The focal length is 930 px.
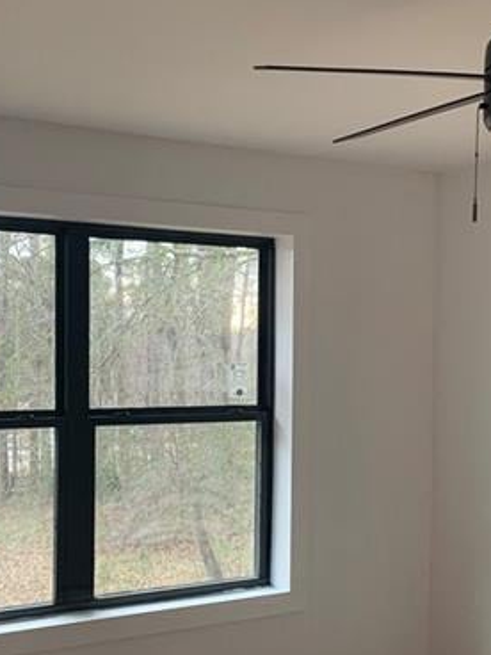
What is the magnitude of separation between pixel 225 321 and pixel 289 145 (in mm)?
763

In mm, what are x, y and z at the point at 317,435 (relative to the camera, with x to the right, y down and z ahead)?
(310, 467, 4018)

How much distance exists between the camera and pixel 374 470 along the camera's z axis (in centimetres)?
419

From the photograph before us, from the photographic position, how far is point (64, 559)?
3.49m

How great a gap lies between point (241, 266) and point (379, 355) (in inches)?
30.2

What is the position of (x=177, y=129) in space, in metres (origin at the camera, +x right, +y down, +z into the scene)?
(-0.26, -0.73, 3.50)

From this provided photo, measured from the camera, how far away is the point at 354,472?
4.13 metres

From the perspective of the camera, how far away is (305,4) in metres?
2.27

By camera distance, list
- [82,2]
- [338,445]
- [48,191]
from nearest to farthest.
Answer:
[82,2]
[48,191]
[338,445]

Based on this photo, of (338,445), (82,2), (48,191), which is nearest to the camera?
(82,2)

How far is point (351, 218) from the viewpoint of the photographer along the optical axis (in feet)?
13.6

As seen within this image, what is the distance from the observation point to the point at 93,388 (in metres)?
3.58

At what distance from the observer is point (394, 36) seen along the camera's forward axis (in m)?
2.50

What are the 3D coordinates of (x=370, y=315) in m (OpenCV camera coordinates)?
(0.56, -0.05, 4.19)

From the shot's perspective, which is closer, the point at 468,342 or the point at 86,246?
the point at 86,246

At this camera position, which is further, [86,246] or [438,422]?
[438,422]

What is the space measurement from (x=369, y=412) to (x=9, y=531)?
5.49 feet

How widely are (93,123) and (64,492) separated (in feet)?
4.50

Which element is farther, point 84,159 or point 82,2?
point 84,159

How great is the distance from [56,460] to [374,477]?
1489mm

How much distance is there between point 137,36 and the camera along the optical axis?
2484mm

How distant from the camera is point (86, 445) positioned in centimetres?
354

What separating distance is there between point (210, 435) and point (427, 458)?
3.67ft
